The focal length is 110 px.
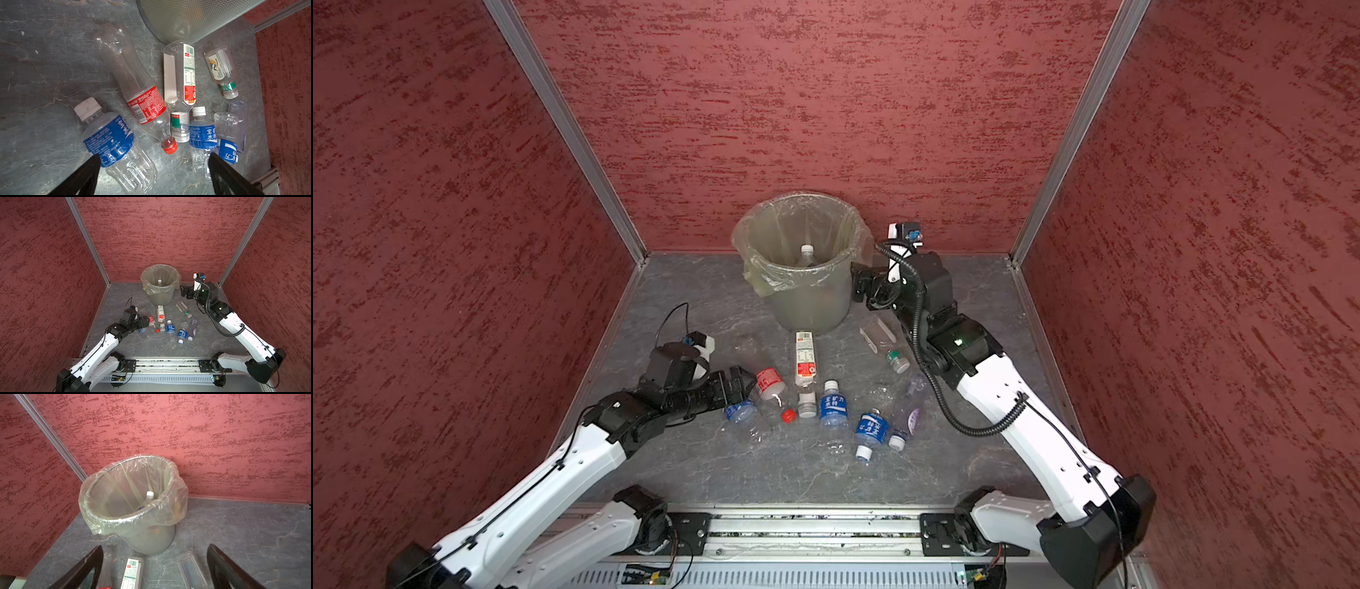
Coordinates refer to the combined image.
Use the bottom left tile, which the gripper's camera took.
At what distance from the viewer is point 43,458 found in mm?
578

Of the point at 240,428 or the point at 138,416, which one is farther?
the point at 138,416

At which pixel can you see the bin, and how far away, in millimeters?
[151,534], 324 millimeters

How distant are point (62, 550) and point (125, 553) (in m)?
0.341

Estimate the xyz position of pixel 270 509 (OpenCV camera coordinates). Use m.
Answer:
(0.481, 0.081, 0.447)

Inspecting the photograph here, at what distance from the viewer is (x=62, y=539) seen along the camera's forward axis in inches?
23.07

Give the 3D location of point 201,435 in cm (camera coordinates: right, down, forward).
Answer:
(17.1, -17.8, 39.3)

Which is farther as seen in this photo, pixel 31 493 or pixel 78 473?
pixel 78 473

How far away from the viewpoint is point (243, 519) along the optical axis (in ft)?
1.462

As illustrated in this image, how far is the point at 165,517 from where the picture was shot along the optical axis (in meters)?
0.258

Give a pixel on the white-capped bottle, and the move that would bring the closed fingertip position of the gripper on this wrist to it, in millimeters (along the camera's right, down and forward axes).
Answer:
(148, 497), offset (-19, -12, 395)

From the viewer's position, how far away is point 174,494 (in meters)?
0.261

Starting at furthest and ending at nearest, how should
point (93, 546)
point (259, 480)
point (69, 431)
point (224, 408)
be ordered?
1. point (69, 431)
2. point (93, 546)
3. point (259, 480)
4. point (224, 408)

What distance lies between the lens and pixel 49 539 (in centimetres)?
61.7

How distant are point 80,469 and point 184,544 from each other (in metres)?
0.767

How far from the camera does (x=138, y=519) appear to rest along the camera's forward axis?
0.227m

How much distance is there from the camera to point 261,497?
491 millimetres

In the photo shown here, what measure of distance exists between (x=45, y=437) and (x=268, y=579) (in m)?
1.079

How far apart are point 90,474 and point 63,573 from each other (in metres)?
0.524
